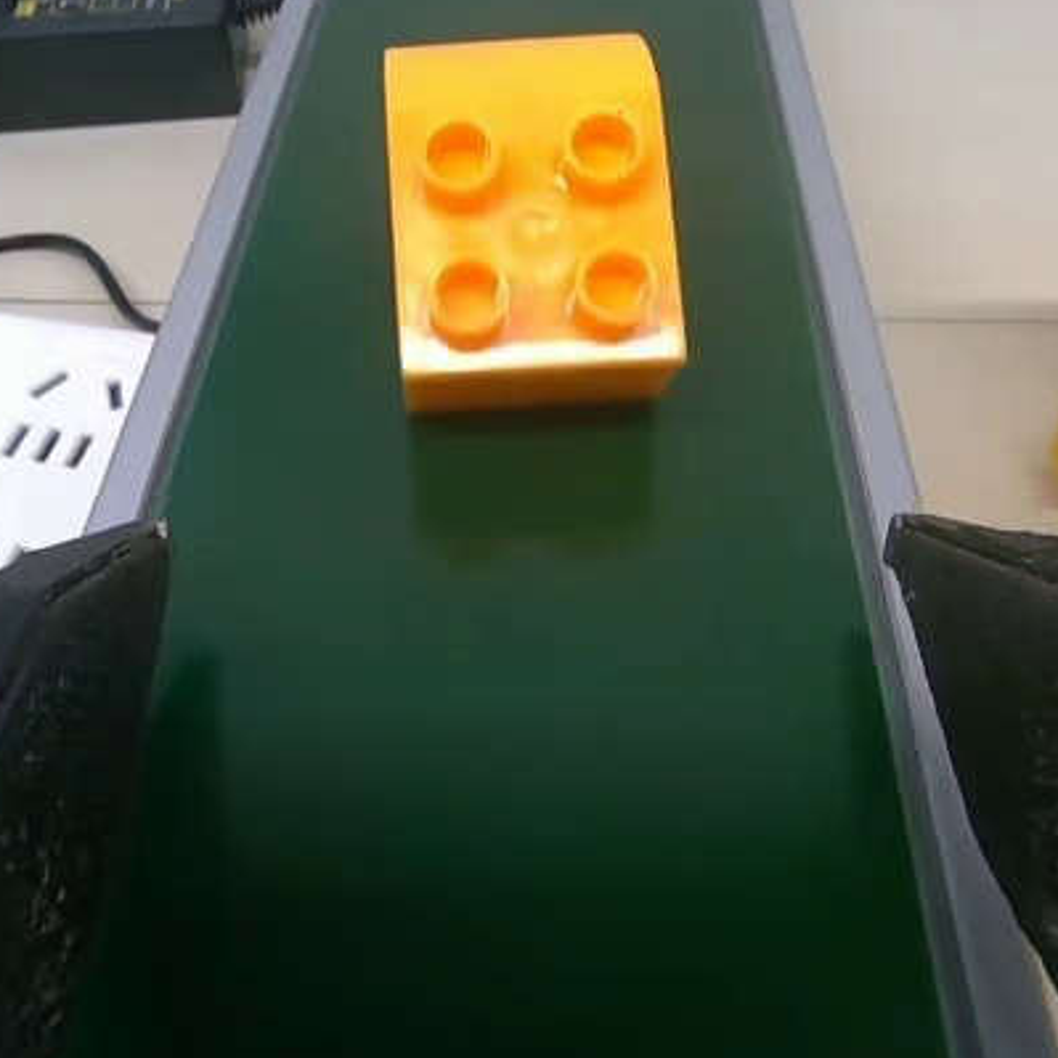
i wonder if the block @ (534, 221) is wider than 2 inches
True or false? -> false
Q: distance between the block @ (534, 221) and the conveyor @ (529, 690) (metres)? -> It's about 0.051 metres.
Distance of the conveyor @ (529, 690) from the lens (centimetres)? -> About 10.5 centimetres from the camera.
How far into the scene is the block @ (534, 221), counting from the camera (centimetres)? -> Looks like 11.6 centimetres.
